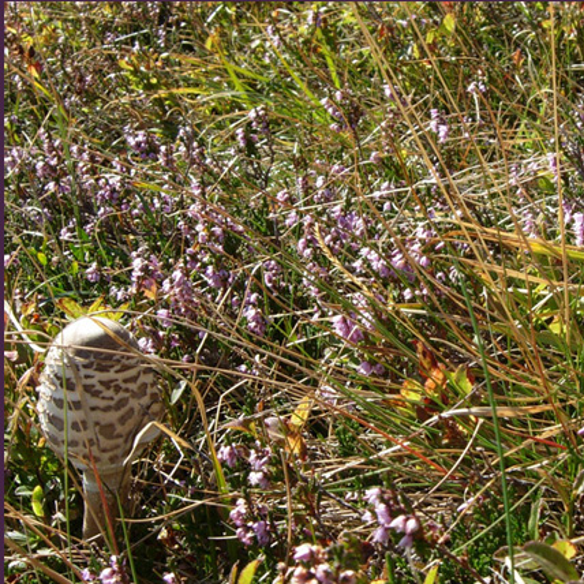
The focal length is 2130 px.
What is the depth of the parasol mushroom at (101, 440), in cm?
73.7
